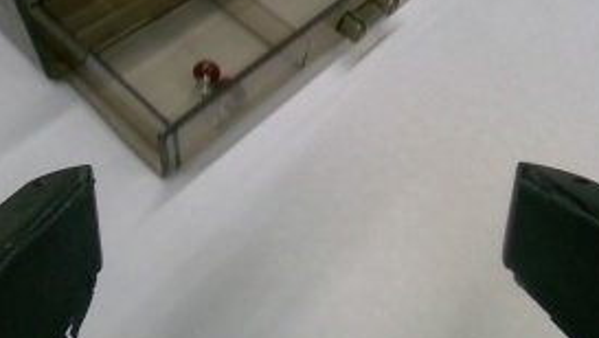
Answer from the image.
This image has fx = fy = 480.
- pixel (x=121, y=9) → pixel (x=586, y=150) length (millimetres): 205
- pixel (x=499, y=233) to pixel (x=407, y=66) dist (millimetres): 84
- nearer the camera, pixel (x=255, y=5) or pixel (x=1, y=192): pixel (x=1, y=192)
